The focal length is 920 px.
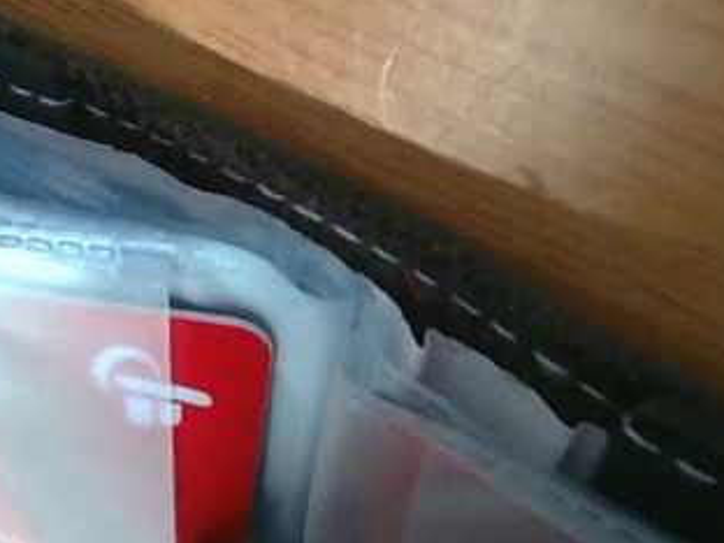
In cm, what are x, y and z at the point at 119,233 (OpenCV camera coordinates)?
(-1.6, -0.3, 5.9)

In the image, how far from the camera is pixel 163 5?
5.9 cm

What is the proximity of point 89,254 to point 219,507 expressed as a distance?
28 millimetres

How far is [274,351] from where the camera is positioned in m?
0.063

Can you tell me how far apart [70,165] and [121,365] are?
0.051ft

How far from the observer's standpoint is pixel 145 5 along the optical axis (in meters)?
0.060

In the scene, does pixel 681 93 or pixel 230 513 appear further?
pixel 230 513

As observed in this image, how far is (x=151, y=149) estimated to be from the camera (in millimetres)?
60

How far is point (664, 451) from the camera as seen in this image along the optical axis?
49 millimetres

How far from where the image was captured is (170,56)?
0.062 metres

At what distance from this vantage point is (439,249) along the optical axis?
0.055 m

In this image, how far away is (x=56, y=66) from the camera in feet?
0.199

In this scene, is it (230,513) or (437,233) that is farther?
(230,513)

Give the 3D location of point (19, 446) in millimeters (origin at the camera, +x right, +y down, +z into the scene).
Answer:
(-30, 16, 77)

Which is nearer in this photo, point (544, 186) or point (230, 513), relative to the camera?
point (544, 186)

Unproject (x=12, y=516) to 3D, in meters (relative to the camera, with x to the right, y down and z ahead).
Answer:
(-0.035, 0.024, 0.086)

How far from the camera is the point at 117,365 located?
0.067m

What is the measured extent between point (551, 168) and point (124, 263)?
28 mm

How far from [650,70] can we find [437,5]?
0.011 m
